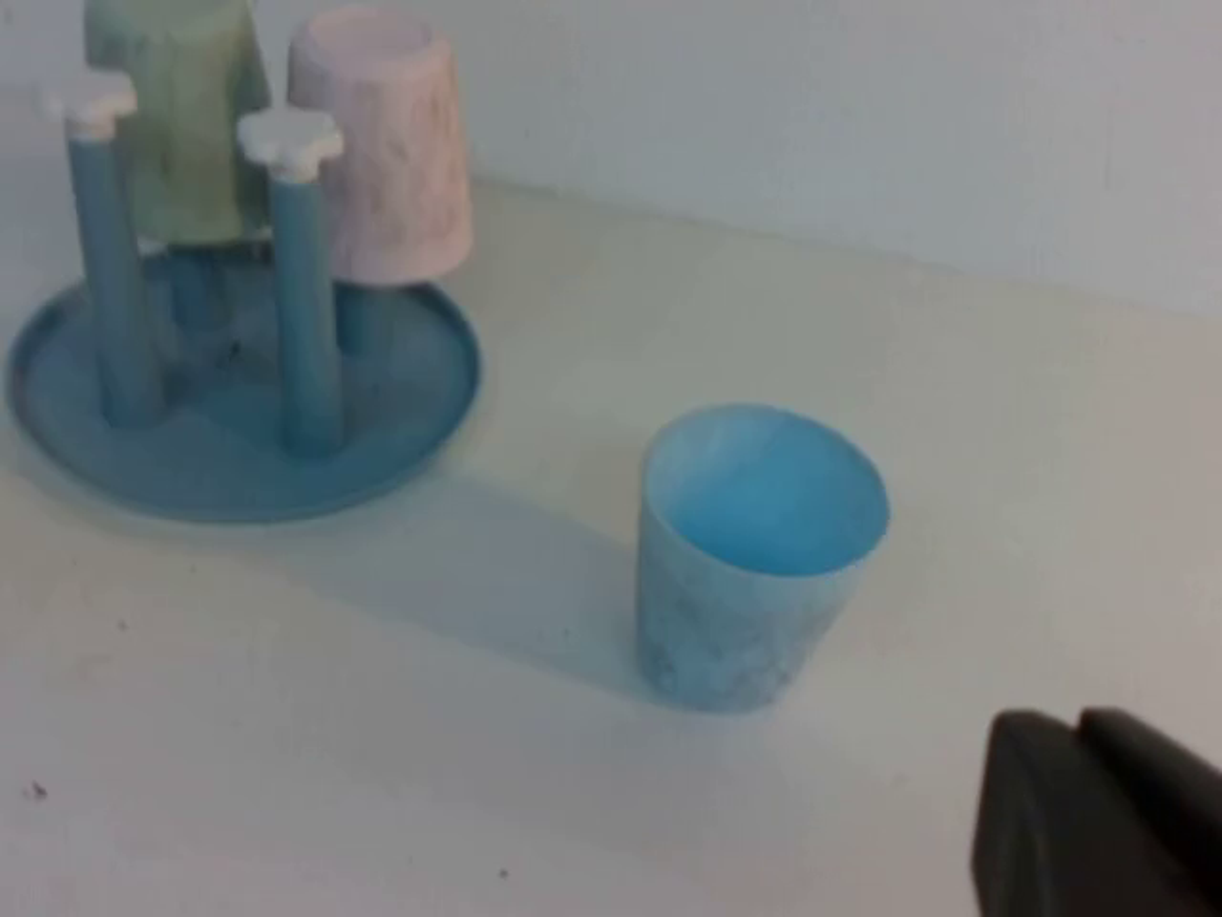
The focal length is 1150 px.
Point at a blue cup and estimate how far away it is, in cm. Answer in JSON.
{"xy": [766, 511], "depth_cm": 40.0}
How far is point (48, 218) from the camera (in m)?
0.567
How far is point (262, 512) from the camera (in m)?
0.440
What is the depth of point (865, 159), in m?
0.594
